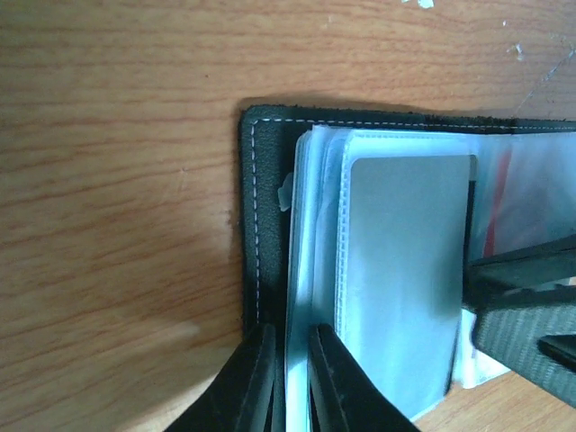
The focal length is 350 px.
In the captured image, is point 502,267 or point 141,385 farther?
point 502,267

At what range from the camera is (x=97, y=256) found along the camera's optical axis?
0.248ft

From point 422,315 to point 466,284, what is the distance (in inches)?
0.90

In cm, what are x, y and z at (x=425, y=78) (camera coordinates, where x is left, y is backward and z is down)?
(-4.3, -10.7, -4.3)

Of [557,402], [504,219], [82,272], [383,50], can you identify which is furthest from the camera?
[557,402]

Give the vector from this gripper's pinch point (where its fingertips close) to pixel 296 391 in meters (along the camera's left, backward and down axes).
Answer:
(-0.002, -0.002, 0.014)

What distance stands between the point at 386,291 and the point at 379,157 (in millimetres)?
37

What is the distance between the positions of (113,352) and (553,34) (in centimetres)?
18.0

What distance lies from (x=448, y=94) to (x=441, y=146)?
2.6 cm

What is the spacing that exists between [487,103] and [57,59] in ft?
0.420

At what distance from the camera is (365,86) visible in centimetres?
9.8

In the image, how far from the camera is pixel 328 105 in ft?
0.308

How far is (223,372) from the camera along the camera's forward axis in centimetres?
6.7

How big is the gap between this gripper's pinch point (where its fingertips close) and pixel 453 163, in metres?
0.070

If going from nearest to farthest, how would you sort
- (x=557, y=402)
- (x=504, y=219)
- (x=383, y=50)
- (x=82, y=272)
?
1. (x=82, y=272)
2. (x=383, y=50)
3. (x=504, y=219)
4. (x=557, y=402)

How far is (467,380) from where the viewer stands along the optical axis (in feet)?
0.424

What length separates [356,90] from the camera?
0.318 feet

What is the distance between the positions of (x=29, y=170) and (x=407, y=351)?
0.108m

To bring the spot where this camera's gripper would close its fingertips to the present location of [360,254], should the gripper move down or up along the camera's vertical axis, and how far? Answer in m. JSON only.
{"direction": "up", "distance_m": 0.025}

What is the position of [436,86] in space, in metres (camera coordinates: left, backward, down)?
(-0.048, -0.110, -0.041)

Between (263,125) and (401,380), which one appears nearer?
(263,125)

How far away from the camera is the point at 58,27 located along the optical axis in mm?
64

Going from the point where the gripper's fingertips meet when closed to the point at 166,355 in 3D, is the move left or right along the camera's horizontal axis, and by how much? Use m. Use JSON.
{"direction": "left", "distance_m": 0.031}

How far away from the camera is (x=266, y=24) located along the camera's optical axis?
0.269ft

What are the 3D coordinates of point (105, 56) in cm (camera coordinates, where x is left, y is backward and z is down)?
(3.5, -6.9, -3.2)

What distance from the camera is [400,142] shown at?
0.294ft

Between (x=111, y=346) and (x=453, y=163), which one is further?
(x=453, y=163)
